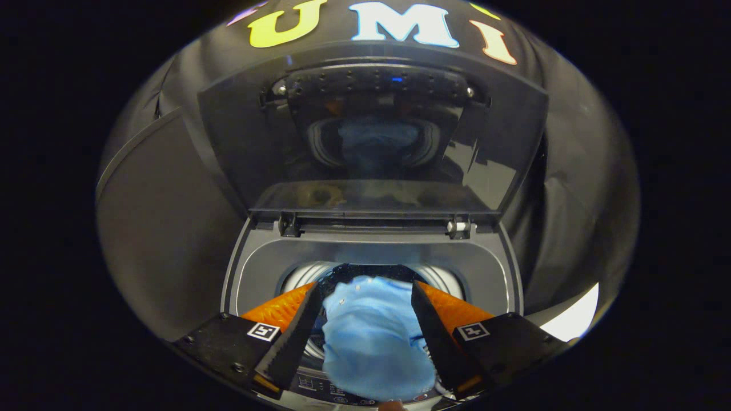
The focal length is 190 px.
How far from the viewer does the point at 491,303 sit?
17.7 centimetres

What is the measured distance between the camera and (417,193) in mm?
199

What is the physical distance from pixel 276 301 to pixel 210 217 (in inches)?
8.94

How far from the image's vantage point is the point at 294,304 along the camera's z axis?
99mm

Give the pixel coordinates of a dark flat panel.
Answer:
(165, 228)

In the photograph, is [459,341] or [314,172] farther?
[314,172]

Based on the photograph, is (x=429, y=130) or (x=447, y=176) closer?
(x=429, y=130)

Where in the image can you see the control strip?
(317, 385)

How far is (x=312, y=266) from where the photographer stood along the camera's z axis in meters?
0.266

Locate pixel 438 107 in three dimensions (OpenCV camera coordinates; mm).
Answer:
(53, -96, 117)

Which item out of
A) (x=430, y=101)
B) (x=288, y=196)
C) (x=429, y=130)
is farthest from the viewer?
(x=288, y=196)

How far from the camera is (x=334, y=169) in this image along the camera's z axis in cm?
18.1

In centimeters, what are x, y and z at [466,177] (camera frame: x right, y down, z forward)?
(10.0, -4.3, 17.5)

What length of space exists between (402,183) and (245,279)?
238 millimetres

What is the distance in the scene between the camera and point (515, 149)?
0.135 meters

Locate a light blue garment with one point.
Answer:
(370, 337)

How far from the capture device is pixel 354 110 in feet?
0.413

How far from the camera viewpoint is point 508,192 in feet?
0.599

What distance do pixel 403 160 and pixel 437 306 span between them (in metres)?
0.142

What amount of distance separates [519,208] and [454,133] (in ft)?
2.789
